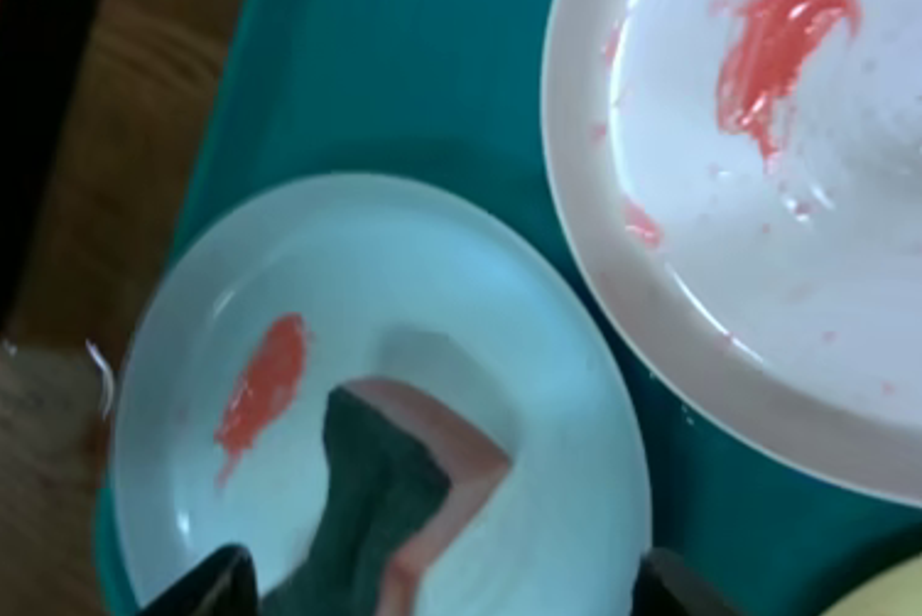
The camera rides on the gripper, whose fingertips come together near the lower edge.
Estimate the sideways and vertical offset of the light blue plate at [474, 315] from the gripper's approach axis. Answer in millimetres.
Right by 9 millimetres; down by 34 millimetres

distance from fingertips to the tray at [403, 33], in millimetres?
203 millimetres

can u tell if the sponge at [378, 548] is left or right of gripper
Left

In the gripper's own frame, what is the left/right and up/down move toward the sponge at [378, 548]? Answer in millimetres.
Left by 18 millimetres; down by 87 millimetres

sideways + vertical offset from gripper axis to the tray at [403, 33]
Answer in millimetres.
Left by 14 millimetres; up by 42 millimetres

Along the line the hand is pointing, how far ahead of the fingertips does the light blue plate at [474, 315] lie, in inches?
5.8 inches

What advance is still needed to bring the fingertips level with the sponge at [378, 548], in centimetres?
10.5 centimetres

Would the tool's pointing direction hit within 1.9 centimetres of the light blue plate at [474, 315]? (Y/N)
N

